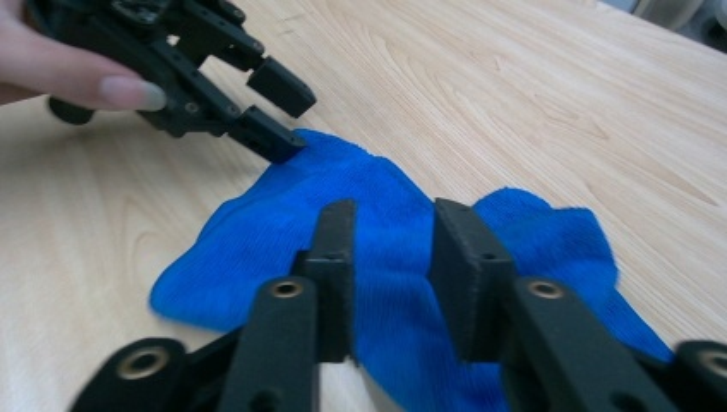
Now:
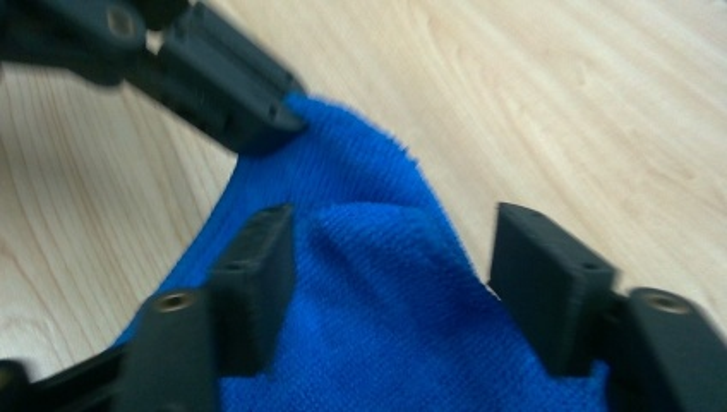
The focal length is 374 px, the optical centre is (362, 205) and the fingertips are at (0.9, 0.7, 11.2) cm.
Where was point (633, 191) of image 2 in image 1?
[536, 130]
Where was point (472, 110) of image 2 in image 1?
[419, 94]
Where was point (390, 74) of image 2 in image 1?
[360, 79]
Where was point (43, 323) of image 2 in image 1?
[160, 234]
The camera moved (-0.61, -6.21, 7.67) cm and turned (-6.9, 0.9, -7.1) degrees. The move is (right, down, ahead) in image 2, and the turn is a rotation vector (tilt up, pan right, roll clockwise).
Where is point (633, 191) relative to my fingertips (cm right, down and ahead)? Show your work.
Match in image 1: (536, 130)
Lens distortion: small
Corrected for the turn = (536, 130) rotated by (6.9, -0.9, 7.1) degrees = (545, 105)
Parallax in x = 545 - 633 = -88 px
Pixels from centre = 545 - 362 = 183 px
Depth = (focal length × move right - pixels from centre × move ahead) / parallax = (374 × (-0.61) - 183 × 7.67) / (-88) = (-228.14 - 1403.61) / (-88) = -1631.75 / (-88) = 18.5 cm
Right of the camera = (x - centre x) × depth / focal length = (633 - 362) × 18.5 / 374 = 13.4 cm
Down from the camera = (y - centre y) × depth / focal length = (191 - 205) × 18.5 / 374 = -0.7 cm
Offset = (right, down, depth) - fingertips = (13.4, -0.7, 18.5) - (0.9, 0.7, 11.2) = (12.5, -1.4, 7.3) cm
If I closed now, would that point be between the fingertips? no
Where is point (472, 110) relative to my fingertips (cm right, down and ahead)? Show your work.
Match in image 1: (419, 94)
Lens distortion: small
Corrected for the turn = (419, 94) rotated by (6.9, -0.9, 7.1) degrees = (432, 51)
Parallax in y = 51 - 110 = -59 px
Pixels from centre = 51 - 205 = -154 px
Depth = (focal length × move down - pixels from centre × move ahead) / parallax = (374 × (-6.21) - (-154) × 7.67) / (-59) = (-2322.54 - (-1181.18)) / (-59) = -1141.36 / (-59) = 19.3 cm
Right of the camera = (x - centre x) × depth / focal length = (472 - 362) × 19.3 / 374 = 5.7 cm
Down from the camera = (y - centre y) × depth / focal length = (110 - 205) × 19.3 / 374 = -4.9 cm
Offset = (right, down, depth) - fingertips = (5.7, -4.9, 19.3) - (0.9, 0.7, 11.2) = (4.8, -5.6, 8.1) cm
If I closed now, would that point be between the fingertips? no
